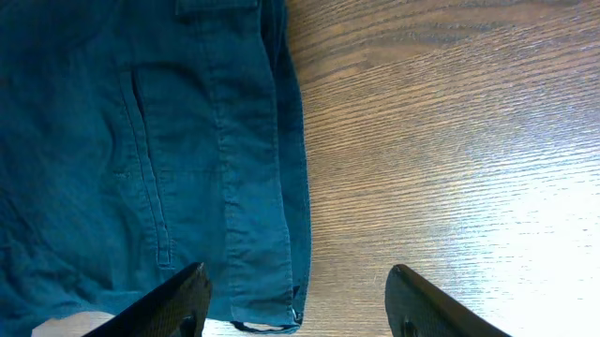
The camera sees the surface at (442, 306) at a depth of 6.5 cm.
The distance from the camera to the surface at (458, 82) comes out to 16.2 cm.
The surface at (554, 30) appears at a camera distance of 14.5 cm.
From the viewpoint of this photo, the surface at (191, 94) is 20.0 cm away.
The distance from the surface at (554, 30) to the surface at (458, 82) is 4.6 cm.
In camera coordinates, the surface at (237, 315) has a depth of 22.0 cm.
From the viewpoint of this photo, the surface at (285, 185) is 19.6 cm away.
The scene depth at the surface at (97, 79) is 22.0 cm.
